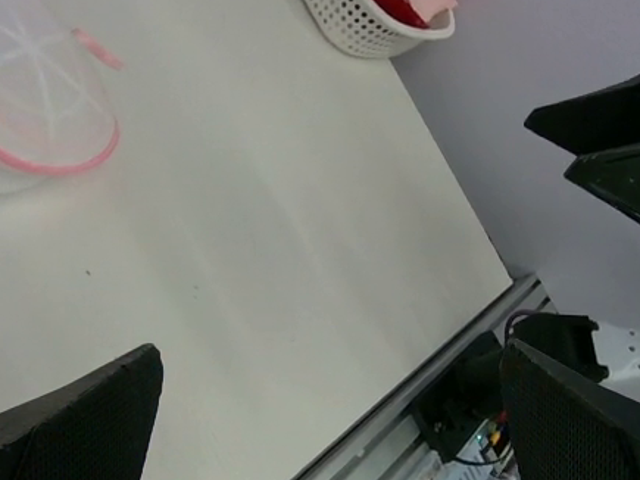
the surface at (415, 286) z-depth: 649 millimetres
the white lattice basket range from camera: 711 millimetres
